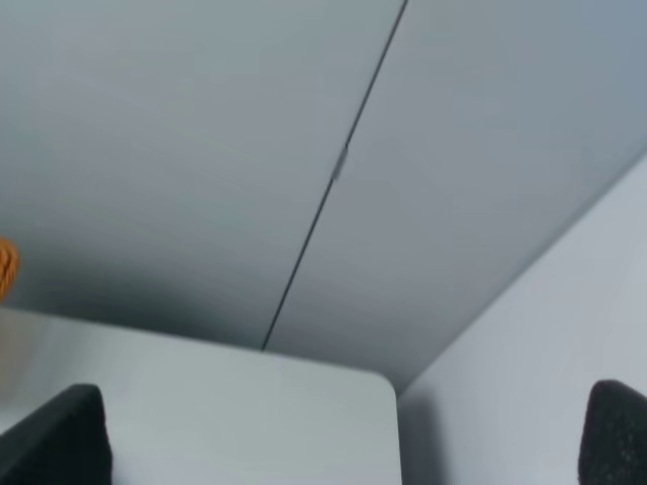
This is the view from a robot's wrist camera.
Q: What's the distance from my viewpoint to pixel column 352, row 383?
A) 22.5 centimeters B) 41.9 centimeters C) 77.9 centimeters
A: C) 77.9 centimeters
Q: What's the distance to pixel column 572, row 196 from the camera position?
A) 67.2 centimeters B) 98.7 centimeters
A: A) 67.2 centimeters
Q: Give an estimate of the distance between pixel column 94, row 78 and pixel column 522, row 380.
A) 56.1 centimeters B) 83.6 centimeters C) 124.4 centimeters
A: A) 56.1 centimeters
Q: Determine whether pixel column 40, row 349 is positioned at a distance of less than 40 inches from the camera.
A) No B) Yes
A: B) Yes
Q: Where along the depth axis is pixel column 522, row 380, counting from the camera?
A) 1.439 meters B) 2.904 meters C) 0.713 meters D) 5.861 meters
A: C) 0.713 meters
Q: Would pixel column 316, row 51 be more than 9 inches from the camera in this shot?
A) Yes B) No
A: A) Yes
